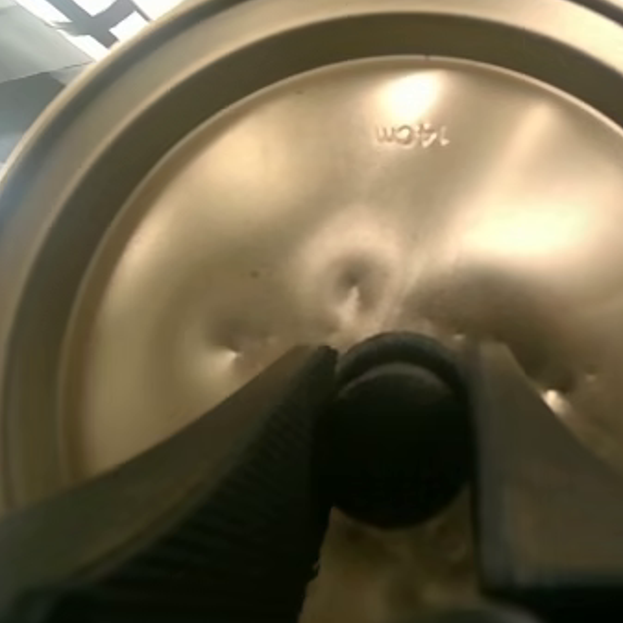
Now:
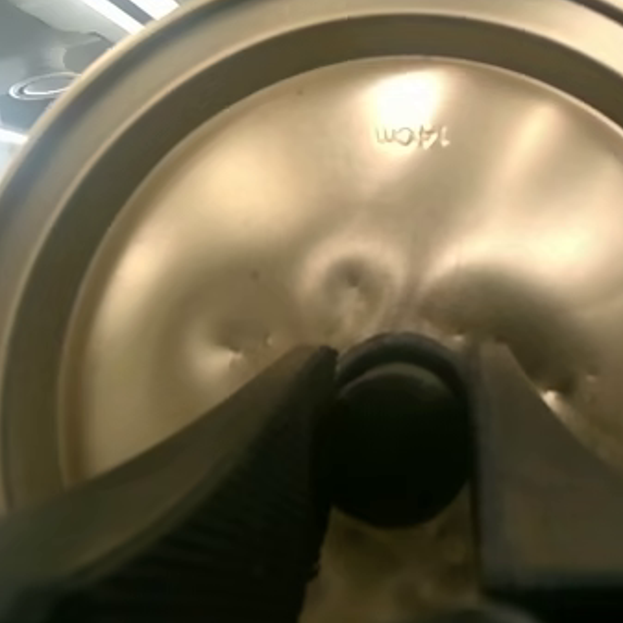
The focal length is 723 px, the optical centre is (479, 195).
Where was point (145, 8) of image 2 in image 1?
hidden
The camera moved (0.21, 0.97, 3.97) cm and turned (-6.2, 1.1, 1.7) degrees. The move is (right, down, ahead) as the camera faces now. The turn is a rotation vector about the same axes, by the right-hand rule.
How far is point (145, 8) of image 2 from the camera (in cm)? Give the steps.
In image 1: hidden, so can't triangulate
Depth ≈ 257.4 cm
